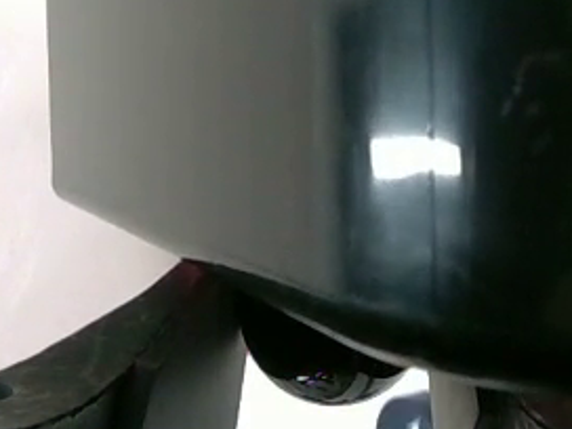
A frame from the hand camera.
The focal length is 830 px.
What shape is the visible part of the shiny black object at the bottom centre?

Rounded, like part of a dome

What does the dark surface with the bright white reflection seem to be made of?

It looks like smooth, shiny plastic or polished metal.

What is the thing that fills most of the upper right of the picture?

It is a large, glossy, dark object with a grey side, seen too close up to name for certain.

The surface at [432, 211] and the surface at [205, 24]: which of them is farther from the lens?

the surface at [205, 24]

